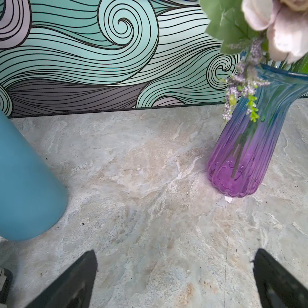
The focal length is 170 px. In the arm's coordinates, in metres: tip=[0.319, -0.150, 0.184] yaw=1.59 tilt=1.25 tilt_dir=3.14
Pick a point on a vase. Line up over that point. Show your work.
Vase: at (241, 157)
Spot straight below the gripper: (167, 304)
Offset right in the picture ≈ 0.109 m
Offset up in the picture ≈ 0.157 m
Picture right, in the arm's axes = (cos(yaw), sin(yaw)) = (cos(1.59), sin(1.59)) = (-0.019, 1.000)
Picture up, in the arm's axes = (-sin(yaw), cos(yaw)) = (-1.000, -0.019)
Move = offset right × picture right + offset up × picture up = 0.109 × (-0.019, 1.000) + 0.157 × (-1.000, -0.019) = (-0.159, 0.106) m
Goal = tip + move = (0.319, -0.150) + (-0.159, 0.106) = (0.160, -0.044) m
Length of the move = √((-0.159)² + 0.106²) = 0.191 m
Already lined up (within 0.02 m)? 0.191 ≥ 0.02, so no
